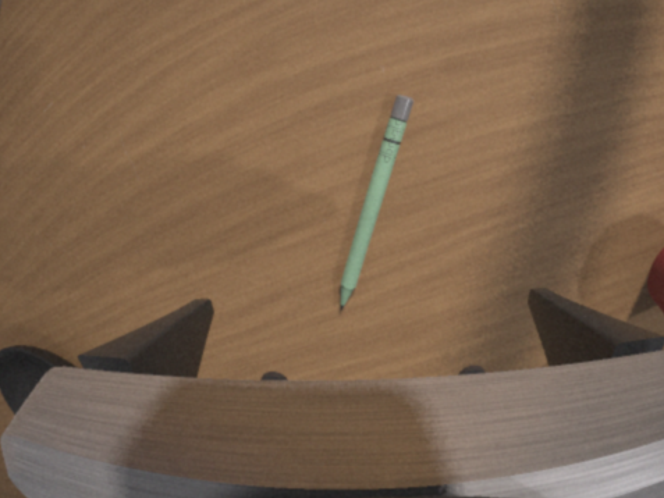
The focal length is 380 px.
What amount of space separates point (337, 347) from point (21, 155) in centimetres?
24.4

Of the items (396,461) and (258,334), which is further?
(258,334)

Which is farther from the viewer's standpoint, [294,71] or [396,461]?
[294,71]

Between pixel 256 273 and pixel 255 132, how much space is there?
2.99 inches

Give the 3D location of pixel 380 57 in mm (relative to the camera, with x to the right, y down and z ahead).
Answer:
(20, -88, 158)

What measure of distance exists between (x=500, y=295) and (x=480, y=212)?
0.176ft

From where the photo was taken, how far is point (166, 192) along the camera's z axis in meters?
0.191

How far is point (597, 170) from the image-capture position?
16.7 cm

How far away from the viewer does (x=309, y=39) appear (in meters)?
0.157

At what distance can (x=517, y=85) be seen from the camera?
0.156 meters

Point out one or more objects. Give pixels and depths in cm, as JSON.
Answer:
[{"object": "pen", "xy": [375, 194], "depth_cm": 17.6}]

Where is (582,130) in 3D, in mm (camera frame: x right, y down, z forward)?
(128, -65, 160)

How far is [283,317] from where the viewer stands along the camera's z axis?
0.713 feet

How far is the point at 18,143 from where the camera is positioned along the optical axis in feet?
0.599

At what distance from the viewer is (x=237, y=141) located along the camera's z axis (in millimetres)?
179

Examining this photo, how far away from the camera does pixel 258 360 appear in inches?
9.14

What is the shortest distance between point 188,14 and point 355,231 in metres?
0.140
